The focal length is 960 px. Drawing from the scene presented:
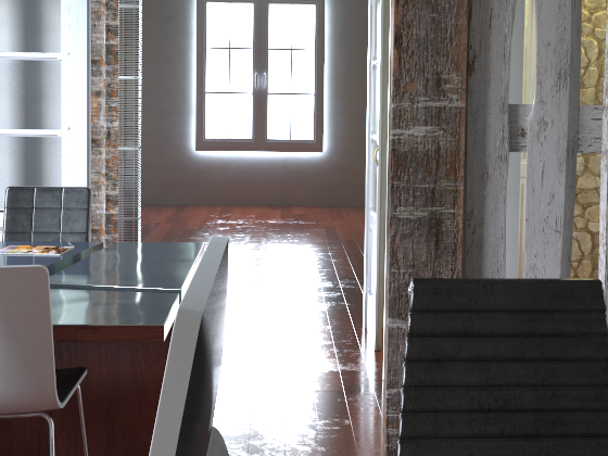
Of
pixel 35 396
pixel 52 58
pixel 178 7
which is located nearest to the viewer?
pixel 35 396

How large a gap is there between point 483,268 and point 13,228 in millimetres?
3176

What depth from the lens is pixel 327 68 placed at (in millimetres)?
11918

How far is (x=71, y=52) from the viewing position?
5379mm

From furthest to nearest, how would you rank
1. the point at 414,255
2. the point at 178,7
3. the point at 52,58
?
1. the point at 178,7
2. the point at 52,58
3. the point at 414,255

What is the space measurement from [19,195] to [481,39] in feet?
10.7

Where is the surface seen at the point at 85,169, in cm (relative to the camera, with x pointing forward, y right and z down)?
(547, -123, -33)

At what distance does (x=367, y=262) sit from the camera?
5816 mm

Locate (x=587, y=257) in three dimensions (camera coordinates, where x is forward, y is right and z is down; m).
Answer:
(5.97, 1.77, 0.19)

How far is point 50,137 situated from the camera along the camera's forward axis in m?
5.80

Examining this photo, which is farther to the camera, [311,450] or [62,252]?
[62,252]

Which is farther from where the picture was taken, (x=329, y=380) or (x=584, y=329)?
(x=329, y=380)

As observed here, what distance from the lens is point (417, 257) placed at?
2.32 meters

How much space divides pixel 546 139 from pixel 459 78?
0.27 meters

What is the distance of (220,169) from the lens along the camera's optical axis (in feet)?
39.6

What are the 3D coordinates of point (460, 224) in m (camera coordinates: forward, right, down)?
(2.31, 0.38, -0.01)

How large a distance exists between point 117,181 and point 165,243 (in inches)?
33.2

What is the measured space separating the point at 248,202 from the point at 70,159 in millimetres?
6681

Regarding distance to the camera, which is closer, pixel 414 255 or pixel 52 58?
pixel 414 255

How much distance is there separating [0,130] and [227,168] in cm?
665

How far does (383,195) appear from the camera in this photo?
17.2ft

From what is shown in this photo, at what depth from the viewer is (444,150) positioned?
2.29 m

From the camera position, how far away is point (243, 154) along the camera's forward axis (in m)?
12.0
